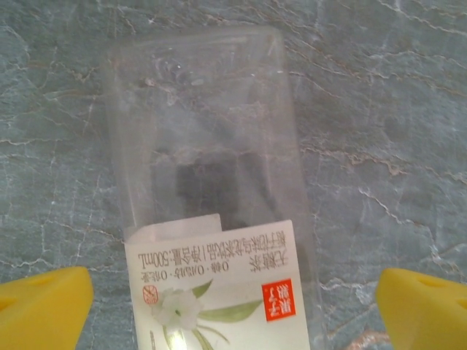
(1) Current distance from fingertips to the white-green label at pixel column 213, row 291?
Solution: 0.7 centimetres.
